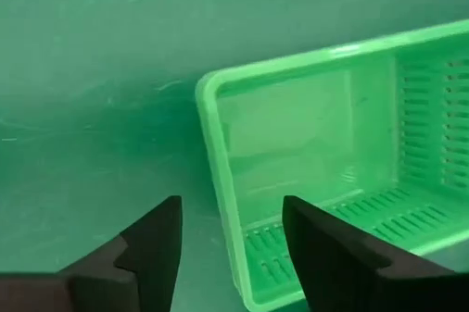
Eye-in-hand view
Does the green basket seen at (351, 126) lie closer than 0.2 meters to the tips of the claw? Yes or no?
yes
